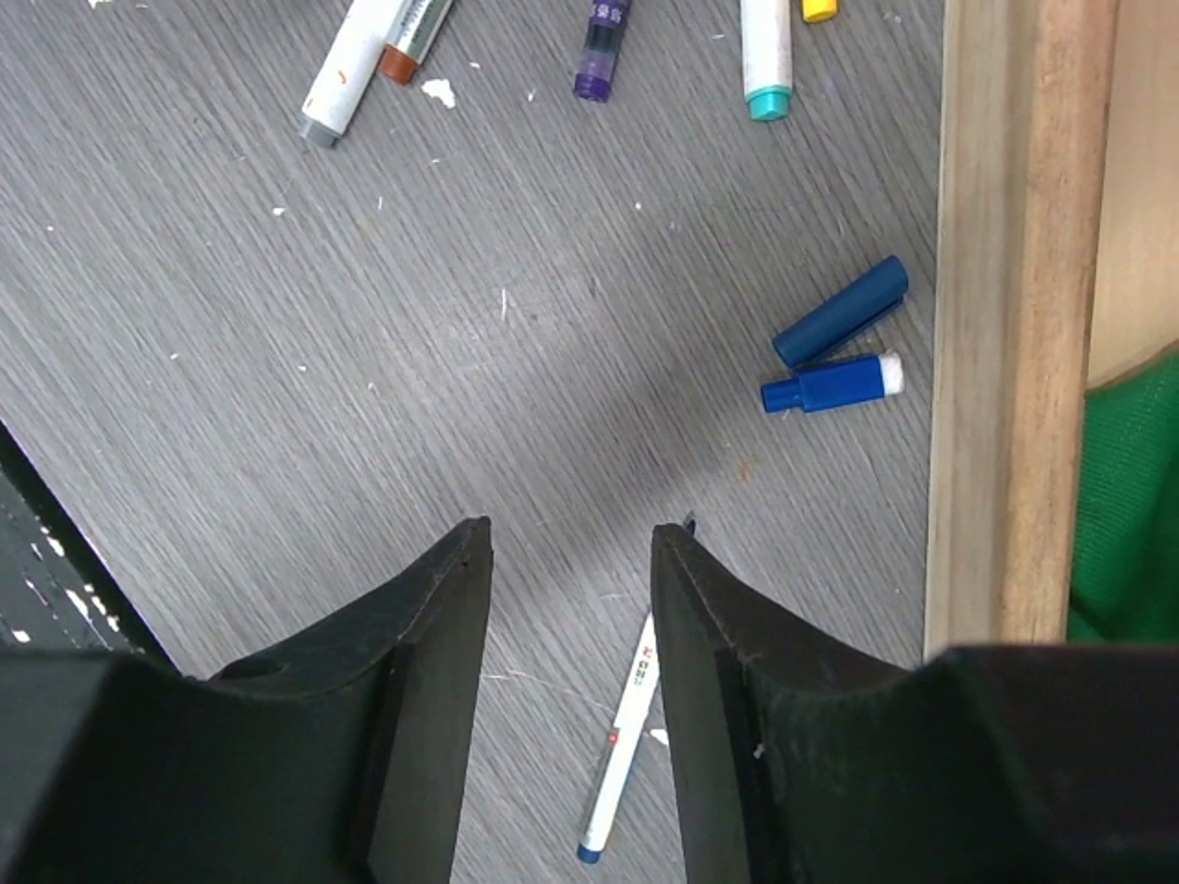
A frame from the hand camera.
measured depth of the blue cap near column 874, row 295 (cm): 20.7
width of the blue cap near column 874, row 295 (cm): 1.3
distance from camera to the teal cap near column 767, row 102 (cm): 19.8
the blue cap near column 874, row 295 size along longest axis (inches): 1.6
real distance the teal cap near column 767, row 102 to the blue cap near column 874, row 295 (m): 0.062
